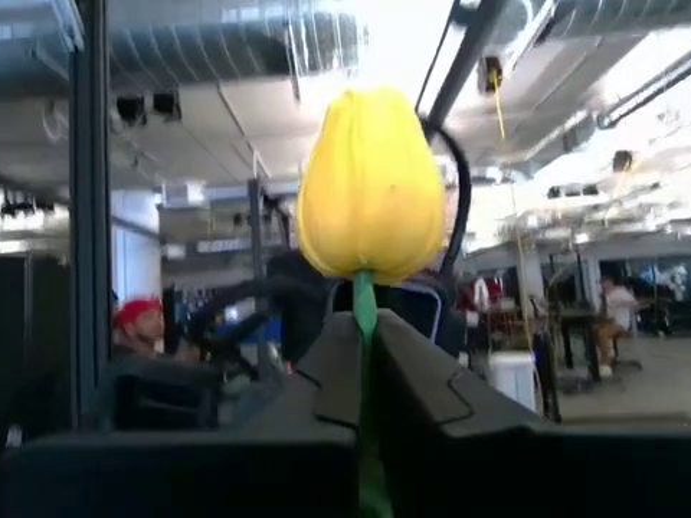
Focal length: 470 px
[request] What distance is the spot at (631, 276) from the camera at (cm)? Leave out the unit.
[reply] 528.8
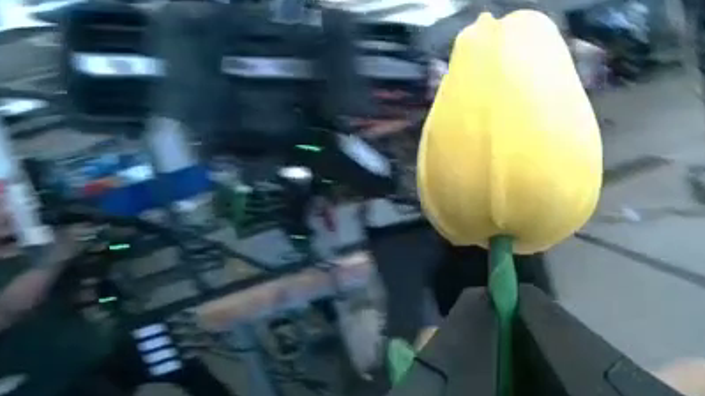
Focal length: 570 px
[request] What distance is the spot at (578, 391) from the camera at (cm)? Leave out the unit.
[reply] 6.2
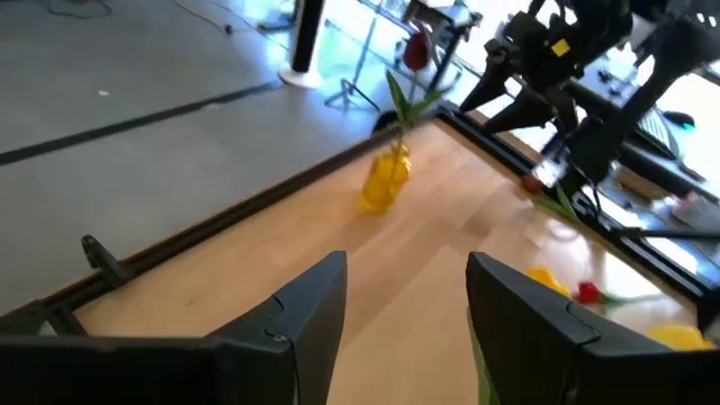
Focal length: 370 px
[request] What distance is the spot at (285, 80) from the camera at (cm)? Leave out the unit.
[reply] 231.0
